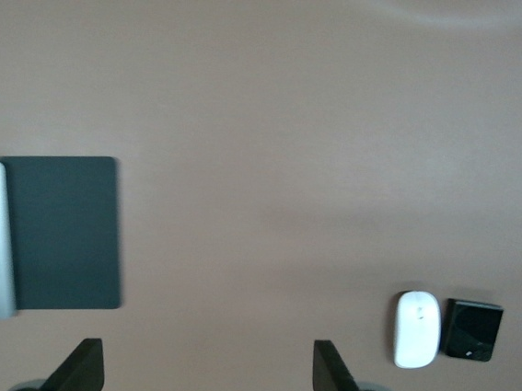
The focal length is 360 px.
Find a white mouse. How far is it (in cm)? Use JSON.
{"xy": [418, 310], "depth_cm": 48.7}
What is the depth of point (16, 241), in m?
0.476
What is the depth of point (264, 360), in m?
0.510
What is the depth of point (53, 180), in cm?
47.0
